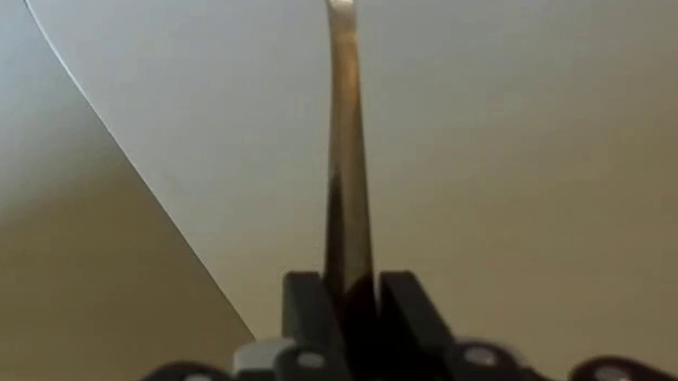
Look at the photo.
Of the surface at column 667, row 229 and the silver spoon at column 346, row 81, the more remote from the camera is the surface at column 667, row 229.
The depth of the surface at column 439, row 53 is 0.257 m.
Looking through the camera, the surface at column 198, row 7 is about 0.255 m away.
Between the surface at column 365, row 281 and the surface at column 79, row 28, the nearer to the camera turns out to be the surface at column 365, row 281.
